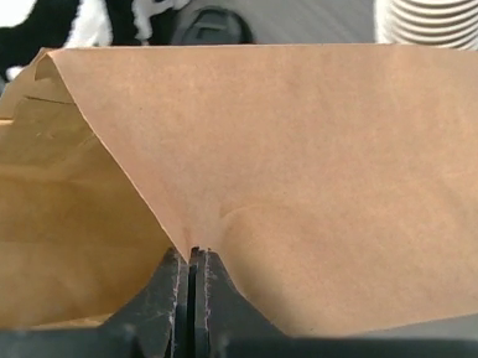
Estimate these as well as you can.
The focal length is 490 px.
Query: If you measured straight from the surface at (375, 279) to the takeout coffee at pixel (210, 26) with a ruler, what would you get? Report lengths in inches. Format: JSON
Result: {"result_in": 13.6}
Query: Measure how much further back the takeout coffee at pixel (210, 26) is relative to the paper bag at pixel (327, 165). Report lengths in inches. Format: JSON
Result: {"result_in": 10.6}
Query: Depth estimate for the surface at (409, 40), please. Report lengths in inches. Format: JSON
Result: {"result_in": 15.2}
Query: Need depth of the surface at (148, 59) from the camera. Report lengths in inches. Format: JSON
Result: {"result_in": 6.7}
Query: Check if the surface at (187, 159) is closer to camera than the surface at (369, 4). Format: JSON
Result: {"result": true}
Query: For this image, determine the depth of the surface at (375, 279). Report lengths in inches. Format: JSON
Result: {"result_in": 7.8}
